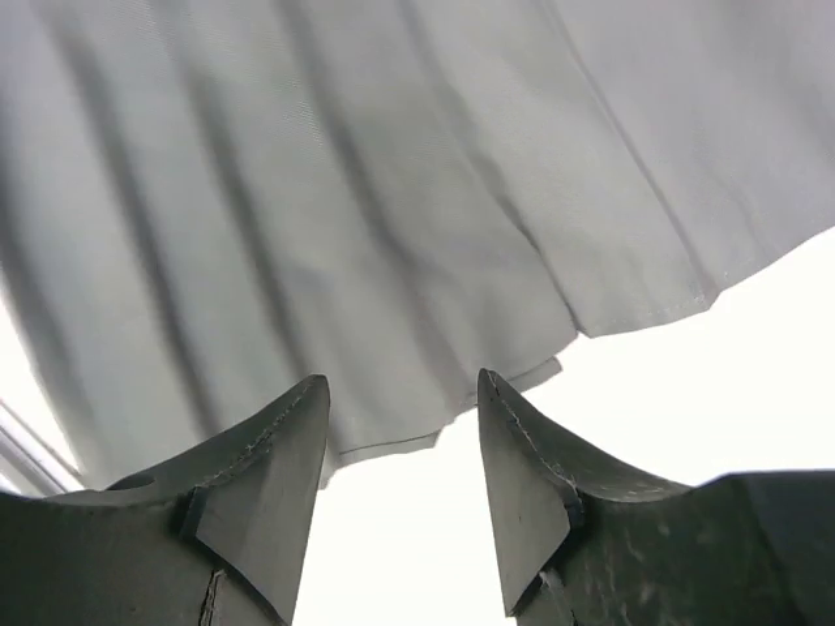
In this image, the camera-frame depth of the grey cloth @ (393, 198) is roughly 10 inches.
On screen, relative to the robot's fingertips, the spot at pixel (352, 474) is lower.
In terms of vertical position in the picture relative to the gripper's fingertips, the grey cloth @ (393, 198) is further up.
